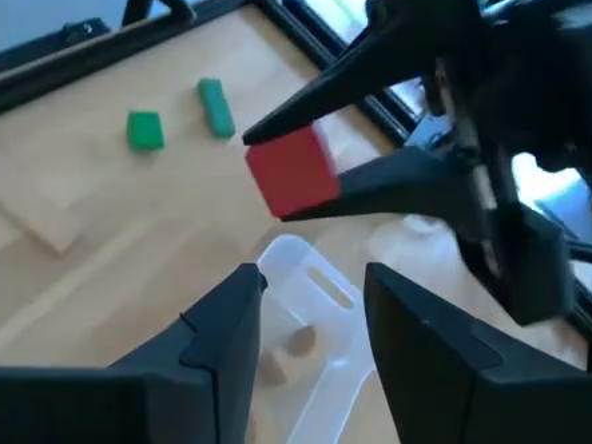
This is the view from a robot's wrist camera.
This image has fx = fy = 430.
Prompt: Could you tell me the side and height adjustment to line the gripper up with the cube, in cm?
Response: 0.1 cm left and 1.1 cm up, then it's aligned.

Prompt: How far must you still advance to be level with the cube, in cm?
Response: Roughly 7.1 cm ahead of the tips.

